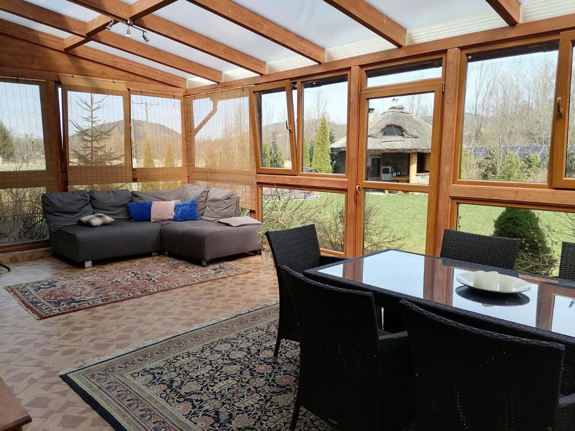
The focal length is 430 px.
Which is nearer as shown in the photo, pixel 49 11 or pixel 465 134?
pixel 465 134

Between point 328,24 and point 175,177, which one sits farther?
point 175,177

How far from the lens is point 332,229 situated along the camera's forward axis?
5520 millimetres

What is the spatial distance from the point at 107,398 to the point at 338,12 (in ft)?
12.3

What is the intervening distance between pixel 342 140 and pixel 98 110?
12.4ft

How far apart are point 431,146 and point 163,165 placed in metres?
4.60

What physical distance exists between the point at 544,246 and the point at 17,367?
4280 mm

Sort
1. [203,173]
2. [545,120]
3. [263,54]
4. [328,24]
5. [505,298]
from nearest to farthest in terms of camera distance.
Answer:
[505,298] → [545,120] → [328,24] → [263,54] → [203,173]

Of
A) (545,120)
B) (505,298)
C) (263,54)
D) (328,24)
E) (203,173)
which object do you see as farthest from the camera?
(203,173)

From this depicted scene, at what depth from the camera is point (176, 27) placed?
196 inches

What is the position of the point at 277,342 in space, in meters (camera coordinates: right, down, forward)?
(-0.07, 0.87, 2.94)

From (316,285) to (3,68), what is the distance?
19.6 feet

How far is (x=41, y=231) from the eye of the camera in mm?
6195

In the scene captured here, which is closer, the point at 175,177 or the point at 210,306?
the point at 210,306

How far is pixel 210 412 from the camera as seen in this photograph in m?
2.36

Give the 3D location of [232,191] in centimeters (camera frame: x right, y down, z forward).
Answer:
(-81, -35, 630)

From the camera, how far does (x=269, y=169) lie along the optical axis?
243 inches

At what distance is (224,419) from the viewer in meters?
2.29

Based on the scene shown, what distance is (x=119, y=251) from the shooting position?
18.6 ft

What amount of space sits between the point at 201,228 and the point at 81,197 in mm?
1901

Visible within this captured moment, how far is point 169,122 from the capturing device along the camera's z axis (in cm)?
728

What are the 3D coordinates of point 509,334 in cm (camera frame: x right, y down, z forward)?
(85, 45, 164)

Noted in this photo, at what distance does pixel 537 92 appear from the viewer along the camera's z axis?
12.0ft
